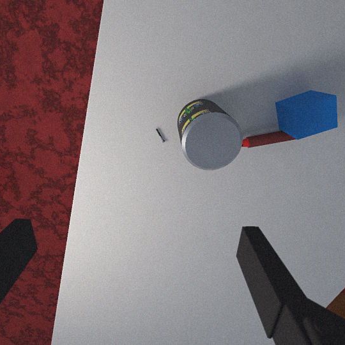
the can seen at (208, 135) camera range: 28.0 centimeters
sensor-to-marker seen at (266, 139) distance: 38.4 centimeters
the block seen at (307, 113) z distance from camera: 32.7 centimeters
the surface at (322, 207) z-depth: 46.6 centimeters
